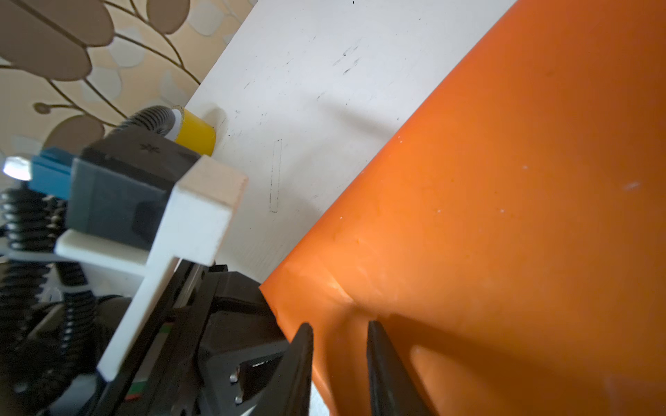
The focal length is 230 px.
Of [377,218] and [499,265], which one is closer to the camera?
[499,265]

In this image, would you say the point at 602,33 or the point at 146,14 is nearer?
the point at 602,33

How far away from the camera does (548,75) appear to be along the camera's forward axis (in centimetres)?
9.4

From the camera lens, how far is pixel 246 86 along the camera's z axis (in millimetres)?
362

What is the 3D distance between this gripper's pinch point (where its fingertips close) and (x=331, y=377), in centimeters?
1.9

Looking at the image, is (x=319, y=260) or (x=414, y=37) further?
(x=414, y=37)

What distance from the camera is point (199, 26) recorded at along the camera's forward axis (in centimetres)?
46.1

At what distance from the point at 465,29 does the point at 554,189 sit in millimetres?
202

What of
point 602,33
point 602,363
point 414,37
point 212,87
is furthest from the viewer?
point 212,87

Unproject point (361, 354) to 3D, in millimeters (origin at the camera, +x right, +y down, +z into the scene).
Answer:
(9, 58, 95)

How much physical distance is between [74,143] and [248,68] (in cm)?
34.9

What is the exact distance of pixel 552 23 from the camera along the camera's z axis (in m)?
0.100

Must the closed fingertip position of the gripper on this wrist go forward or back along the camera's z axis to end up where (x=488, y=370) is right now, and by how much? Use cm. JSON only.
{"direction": "back", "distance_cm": 1.7}

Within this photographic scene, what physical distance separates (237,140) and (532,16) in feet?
1.047

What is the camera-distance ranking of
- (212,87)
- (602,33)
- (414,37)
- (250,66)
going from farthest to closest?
(212,87)
(250,66)
(414,37)
(602,33)

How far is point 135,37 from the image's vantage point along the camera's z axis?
0.411 m

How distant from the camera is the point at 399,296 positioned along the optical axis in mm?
94

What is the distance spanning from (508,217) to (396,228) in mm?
41

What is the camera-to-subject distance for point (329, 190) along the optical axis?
8.85 inches

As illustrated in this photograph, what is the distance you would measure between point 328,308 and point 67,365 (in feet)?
0.320

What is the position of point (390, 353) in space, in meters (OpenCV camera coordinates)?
(0.017, 0.048, 0.079)

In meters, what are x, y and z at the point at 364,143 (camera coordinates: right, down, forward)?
(0.023, -0.053, 0.223)

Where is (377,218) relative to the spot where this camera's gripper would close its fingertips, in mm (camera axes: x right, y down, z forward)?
(18, -44, 14)

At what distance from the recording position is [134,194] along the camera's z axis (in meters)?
0.072

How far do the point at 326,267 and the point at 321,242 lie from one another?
0.041 ft

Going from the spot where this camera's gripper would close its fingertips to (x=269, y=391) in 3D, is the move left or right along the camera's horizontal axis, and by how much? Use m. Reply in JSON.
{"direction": "left", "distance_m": 0.019}

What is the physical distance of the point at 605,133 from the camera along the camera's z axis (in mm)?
79
